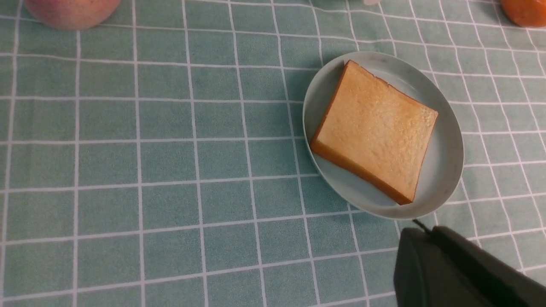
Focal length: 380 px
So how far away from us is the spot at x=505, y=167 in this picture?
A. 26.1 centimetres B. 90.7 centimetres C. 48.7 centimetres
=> C
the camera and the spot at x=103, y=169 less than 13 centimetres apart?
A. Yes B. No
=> B
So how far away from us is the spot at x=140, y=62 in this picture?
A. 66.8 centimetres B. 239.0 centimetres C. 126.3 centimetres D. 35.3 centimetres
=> D
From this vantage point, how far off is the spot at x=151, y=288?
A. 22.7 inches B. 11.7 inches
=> B
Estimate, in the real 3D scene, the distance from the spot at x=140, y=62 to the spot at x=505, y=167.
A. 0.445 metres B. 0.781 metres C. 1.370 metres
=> A
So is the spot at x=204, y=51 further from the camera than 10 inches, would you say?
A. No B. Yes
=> B
